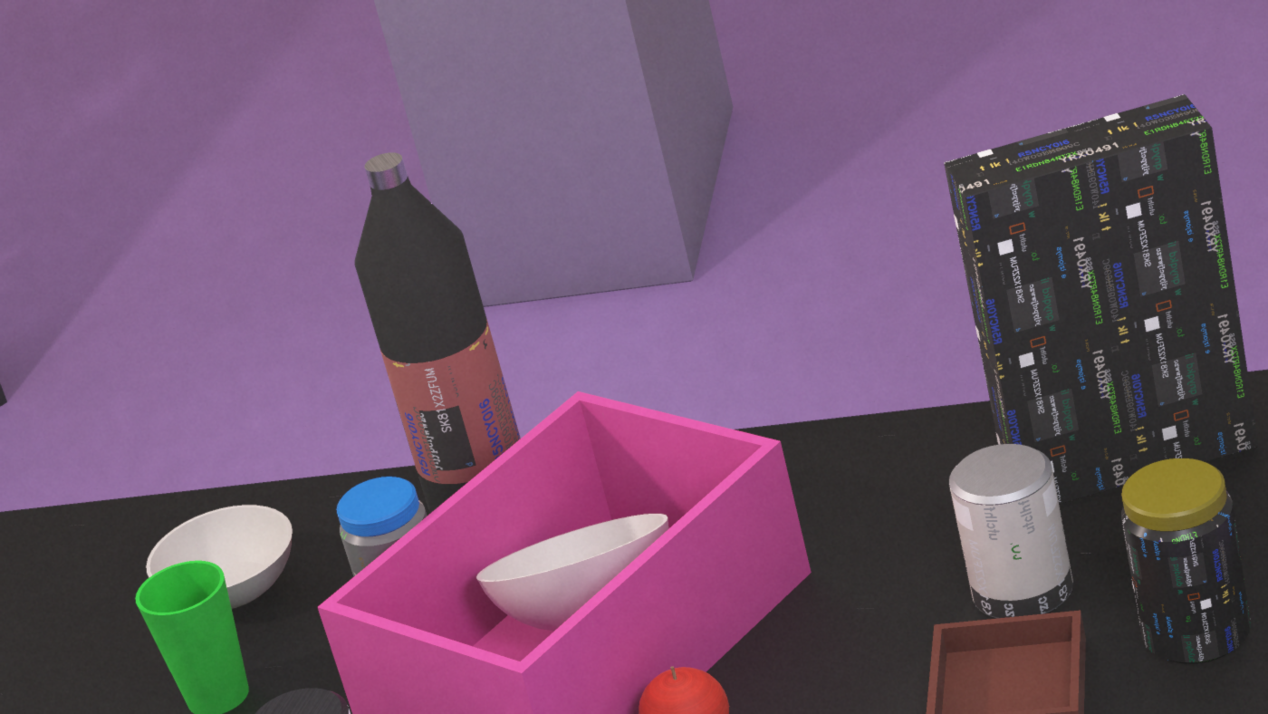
Query: How much distance separates the camera from the surface at (541, 485)?
a) 2.50 meters
b) 1.56 meters
Result: a
Query: Tell me the distance from the camera to the surface at (740, 480).
a) 7.71 meters
b) 1.32 meters
c) 2.37 meters
d) 4.28 meters
Result: c
Query: Find the distance between the jar located at (1185, 561) and the camera.
a) 2.21 meters
b) 0.52 meters
c) 1.07 meters
Result: a
Query: What depth would a depth sensor at the camera report for the can located at (1011, 531)?
a) 3.87 meters
b) 2.31 meters
Result: b
Query: In terms of distance to the camera, which is greater: the bowl located at (233, 546) or the surface at (782, 177)?
a) the bowl located at (233, 546)
b) the surface at (782, 177)
Result: b
Query: Depth reading at the box located at (1106, 294)?
a) 2.39 meters
b) 4.06 meters
Result: a
Query: Give the 3D distance separating the box located at (1106, 294) and the can located at (1011, 531).
a) 0.09 meters
b) 0.13 meters
c) 0.30 meters
d) 0.20 meters
Result: d
